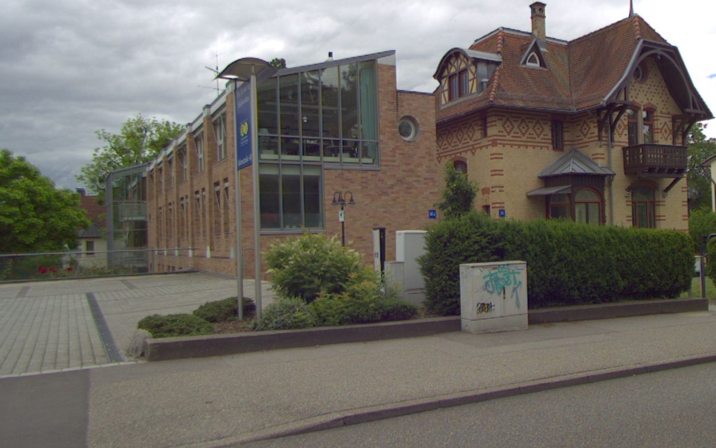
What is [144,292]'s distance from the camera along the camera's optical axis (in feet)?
48.5

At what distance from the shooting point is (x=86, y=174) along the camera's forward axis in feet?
227

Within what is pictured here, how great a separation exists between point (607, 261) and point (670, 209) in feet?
57.0

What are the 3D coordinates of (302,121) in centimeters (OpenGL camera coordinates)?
(-217, 391, -2373)

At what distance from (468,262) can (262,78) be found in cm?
422

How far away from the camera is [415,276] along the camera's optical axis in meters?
11.5

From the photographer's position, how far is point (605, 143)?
77.6ft

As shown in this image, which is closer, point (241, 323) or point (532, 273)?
point (241, 323)

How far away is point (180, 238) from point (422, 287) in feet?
63.9

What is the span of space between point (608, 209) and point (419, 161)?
8584mm

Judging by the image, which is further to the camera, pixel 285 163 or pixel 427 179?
pixel 427 179

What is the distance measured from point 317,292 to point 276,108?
11.4 meters

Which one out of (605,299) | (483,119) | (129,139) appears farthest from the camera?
(129,139)

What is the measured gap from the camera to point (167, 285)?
53.6 feet

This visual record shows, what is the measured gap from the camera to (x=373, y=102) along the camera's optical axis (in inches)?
821

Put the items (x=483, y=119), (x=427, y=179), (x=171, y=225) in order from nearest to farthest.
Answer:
(x=427, y=179) → (x=483, y=119) → (x=171, y=225)

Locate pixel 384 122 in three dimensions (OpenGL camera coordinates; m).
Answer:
(0.98, 3.47, -20.87)

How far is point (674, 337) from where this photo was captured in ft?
27.8

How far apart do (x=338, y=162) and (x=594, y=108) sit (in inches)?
446

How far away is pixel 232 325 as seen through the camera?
8.70m

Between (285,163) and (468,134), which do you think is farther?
(468,134)

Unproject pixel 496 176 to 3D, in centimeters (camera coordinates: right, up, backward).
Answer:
(552, 183, -2304)

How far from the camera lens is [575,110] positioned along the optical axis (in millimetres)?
23496
